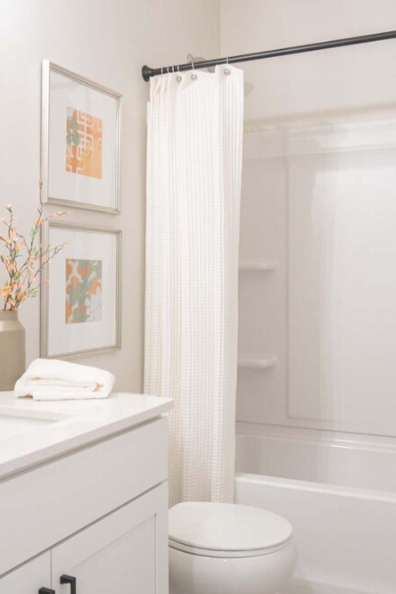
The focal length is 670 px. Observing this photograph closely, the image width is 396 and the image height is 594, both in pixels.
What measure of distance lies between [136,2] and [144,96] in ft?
1.15

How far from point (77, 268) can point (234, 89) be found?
860 mm

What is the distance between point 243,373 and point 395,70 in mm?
1532

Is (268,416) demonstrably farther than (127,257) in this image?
Yes

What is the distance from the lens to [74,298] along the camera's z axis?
2128 millimetres

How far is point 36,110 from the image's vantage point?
1945mm

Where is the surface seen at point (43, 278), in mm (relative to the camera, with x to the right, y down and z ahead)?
(-465, -55, 1988)

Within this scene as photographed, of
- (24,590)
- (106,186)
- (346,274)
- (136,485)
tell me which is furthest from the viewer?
(346,274)

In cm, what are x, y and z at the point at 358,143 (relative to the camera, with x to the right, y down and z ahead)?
(72, -69, 300)

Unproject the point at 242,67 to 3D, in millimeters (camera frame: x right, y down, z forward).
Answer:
(216, -1125, 3252)

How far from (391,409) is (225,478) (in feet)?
3.17

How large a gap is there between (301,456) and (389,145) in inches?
56.2

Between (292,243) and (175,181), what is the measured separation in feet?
2.96

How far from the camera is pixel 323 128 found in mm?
3064

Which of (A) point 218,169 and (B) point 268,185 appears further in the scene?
(B) point 268,185

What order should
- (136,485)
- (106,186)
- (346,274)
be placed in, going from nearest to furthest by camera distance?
(136,485)
(106,186)
(346,274)

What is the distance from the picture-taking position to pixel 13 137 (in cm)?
185

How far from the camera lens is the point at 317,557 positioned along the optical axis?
2361 mm

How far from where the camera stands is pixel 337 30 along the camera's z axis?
3.05 meters

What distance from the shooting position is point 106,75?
7.52 ft

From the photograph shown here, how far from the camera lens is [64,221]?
6.78 ft

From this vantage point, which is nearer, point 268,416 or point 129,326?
point 129,326

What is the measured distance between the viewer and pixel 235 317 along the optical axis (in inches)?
94.3
